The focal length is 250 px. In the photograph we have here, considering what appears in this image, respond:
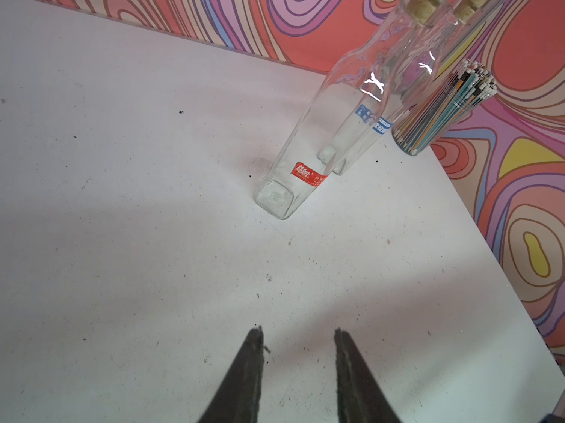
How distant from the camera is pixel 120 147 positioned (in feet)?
0.97

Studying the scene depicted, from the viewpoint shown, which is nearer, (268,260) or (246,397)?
(246,397)

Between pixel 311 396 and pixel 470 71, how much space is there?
22.18 inches

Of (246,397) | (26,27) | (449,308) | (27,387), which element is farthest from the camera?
(449,308)

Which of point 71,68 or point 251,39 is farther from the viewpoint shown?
point 251,39

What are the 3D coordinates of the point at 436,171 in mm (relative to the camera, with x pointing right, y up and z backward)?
(373, 90, -587)

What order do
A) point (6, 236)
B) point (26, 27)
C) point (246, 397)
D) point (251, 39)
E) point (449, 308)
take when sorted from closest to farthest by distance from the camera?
point (246, 397), point (6, 236), point (26, 27), point (449, 308), point (251, 39)

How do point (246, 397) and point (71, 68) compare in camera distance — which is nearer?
point (246, 397)

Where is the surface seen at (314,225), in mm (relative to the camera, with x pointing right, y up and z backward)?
(47, -18, -362)

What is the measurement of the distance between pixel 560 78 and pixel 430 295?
0.51 metres

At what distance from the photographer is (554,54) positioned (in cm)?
47.5

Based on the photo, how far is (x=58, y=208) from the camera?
24.5cm

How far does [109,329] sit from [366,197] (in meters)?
0.38

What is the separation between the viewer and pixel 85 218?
0.819 ft

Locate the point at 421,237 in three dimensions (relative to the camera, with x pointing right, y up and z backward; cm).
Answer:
(25.9, -4.5, -45.5)

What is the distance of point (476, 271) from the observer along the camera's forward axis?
48.1 cm

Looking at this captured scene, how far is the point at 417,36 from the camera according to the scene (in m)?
0.16

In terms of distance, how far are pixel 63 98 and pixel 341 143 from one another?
1.022 ft

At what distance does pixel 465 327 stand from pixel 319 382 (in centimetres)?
46.0

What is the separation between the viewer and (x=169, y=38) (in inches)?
15.88

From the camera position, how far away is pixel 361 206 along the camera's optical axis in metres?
0.42

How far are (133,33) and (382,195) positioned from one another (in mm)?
469

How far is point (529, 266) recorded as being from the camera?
54.2 cm
